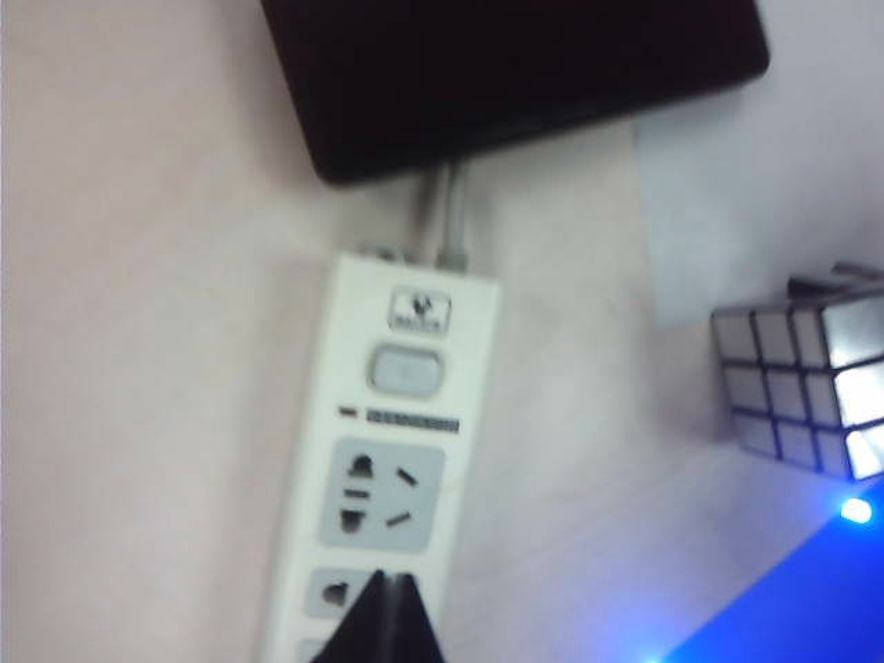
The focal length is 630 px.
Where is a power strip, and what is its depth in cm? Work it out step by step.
Position in the image: (406, 339)
Edges: (296, 455), (463, 489)
Size in pixels = √((463 − 296)² + (489 − 455)²) = 170 px
Real size ≈ 5.4 cm
Distance = focal length × real size ÷ size in pixels = 630 × 5.4 ÷ 170 = 20.0 cm
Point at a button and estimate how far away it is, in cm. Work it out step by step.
Position in the image: (404, 372)
Edges: (370, 366), (441, 377)
Size in pixels = √((441 − 370)² + (377 − 366)²) = 72 px
Real size ≈ 2.2 cm
Distance = focal length × real size ÷ size in pixels = 630 × 2.2 ÷ 72 = 19.2 cm
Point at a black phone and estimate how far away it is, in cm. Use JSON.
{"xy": [404, 83], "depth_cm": 19.7}
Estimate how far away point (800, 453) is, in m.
0.219
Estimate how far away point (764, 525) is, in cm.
26.8
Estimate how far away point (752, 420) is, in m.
0.241
